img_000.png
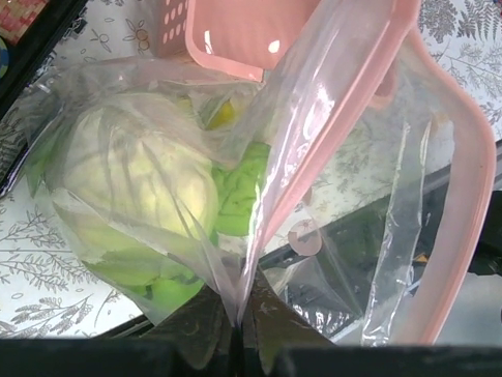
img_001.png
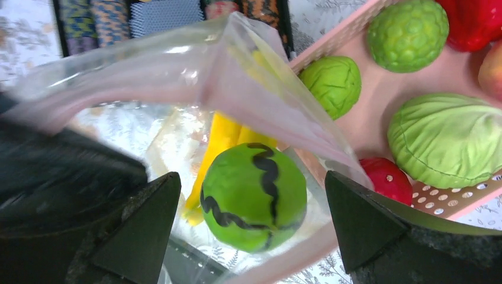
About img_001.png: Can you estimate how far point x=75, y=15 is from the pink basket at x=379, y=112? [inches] 15.5 inches
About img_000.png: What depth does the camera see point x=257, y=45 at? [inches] 16.8 inches
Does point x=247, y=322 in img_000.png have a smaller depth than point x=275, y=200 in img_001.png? Yes
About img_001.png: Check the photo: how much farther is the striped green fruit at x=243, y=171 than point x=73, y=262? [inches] 4.0 inches
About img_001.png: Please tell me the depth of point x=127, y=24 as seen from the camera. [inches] 12.6 inches
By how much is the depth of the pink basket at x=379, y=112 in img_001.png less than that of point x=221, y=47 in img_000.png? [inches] 3.8 inches
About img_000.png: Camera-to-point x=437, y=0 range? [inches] 21.8 inches
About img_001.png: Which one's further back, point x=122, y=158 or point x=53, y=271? Point x=122, y=158
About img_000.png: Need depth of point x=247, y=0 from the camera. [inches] 16.4 inches
